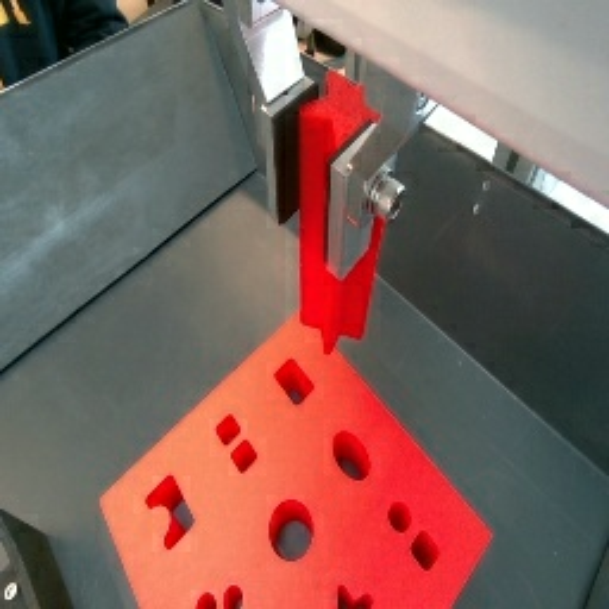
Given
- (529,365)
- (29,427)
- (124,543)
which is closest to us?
(124,543)

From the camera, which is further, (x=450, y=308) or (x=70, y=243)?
(x=70, y=243)

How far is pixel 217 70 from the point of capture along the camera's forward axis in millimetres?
530

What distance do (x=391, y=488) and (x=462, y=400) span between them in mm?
135

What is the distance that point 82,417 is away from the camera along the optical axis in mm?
397

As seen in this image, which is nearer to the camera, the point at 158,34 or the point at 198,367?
the point at 198,367

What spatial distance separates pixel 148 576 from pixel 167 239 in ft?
1.10

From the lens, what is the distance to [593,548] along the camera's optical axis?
0.32 meters

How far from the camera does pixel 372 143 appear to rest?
11.2cm

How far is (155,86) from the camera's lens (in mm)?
497

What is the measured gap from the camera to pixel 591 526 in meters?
0.33

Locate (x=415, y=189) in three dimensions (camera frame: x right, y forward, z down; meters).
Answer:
(0.123, 0.387, -0.090)

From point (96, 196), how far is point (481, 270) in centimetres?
46.0

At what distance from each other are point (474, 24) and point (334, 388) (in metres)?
0.30

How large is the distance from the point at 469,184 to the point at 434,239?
0.06 m

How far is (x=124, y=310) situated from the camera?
0.46m

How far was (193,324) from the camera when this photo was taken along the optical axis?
449 mm

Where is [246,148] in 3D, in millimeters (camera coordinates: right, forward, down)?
(-78, 566, -178)

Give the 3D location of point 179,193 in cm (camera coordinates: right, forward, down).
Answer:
(-16.7, 52.3, -11.7)

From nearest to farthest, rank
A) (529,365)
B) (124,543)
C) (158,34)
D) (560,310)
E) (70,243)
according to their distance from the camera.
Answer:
(124,543) → (560,310) → (529,365) → (70,243) → (158,34)

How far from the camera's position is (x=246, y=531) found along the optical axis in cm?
29.1

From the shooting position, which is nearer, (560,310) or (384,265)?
(560,310)

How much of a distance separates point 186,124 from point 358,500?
1.416 ft
